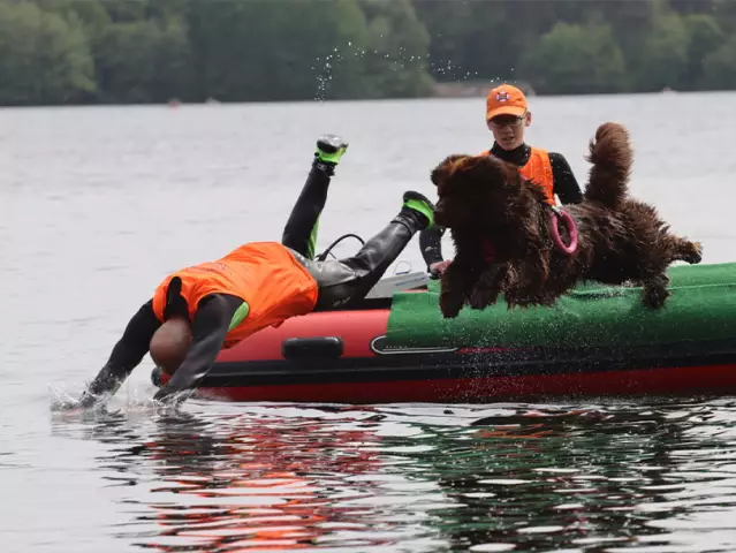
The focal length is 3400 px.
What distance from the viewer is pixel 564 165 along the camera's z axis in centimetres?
1970

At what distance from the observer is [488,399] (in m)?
20.2

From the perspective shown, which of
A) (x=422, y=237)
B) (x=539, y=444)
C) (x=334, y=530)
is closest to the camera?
(x=334, y=530)

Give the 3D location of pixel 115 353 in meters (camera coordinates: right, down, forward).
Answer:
(-1.45, 0.44, 19.59)

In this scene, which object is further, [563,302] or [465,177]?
[563,302]

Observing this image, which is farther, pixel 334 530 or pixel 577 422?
pixel 577 422

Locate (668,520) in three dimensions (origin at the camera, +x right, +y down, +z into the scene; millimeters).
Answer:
(1266, 1026, 14305)

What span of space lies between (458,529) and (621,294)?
5741 mm

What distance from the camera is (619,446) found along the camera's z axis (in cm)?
1745

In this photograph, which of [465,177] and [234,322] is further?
[234,322]

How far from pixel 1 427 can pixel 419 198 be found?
2947 mm

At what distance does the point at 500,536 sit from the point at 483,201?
8.47 ft

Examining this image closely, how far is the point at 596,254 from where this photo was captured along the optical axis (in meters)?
18.2

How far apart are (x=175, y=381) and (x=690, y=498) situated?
14.2ft

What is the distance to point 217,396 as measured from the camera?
20734 mm

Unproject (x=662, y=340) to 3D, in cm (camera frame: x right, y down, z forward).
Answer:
(170, 37, 1962)

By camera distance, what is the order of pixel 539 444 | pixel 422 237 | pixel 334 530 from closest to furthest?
pixel 334 530, pixel 539 444, pixel 422 237

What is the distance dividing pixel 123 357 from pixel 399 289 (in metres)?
3.44

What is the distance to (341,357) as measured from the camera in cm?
2020

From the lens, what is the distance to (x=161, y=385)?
2053cm

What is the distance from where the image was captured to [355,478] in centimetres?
1623

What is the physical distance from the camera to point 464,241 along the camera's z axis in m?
16.6

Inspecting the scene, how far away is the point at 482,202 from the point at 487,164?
0.76ft
